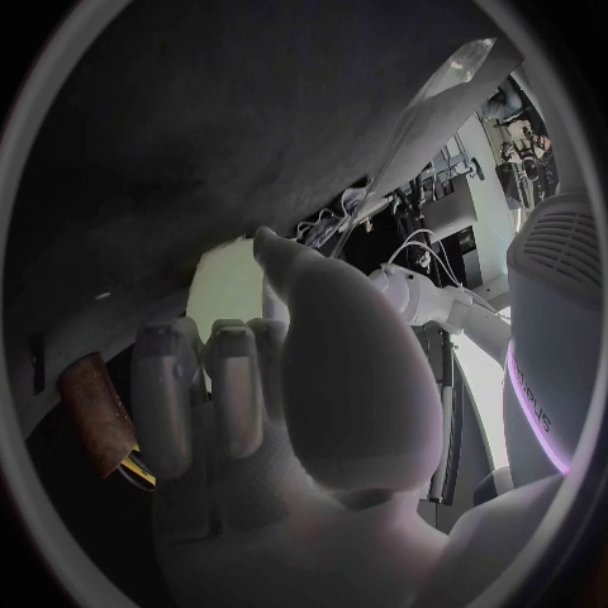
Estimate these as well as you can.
Operator: Distance of pixel (221, 189) from the lens, in millimeters? A rough figure will do.
Robot: ~97 mm
Operator: Is pixel (188, 255) further away from the camera than pixel (275, 117)? (Y/N)
Robot: Y
Operator: So how far away from us is pixel (236, 207) in this picture, in millimeters? A rough figure will do.
Robot: ~130 mm
Operator: Can you tell if pixel (379, 126) is closer to the camera than pixel (219, 169)? (Y/N)
Robot: N
Operator: Estimate the camera's range to pixel (265, 137). Measure in millimeters. A rough figure will do.
Robot: ~78 mm
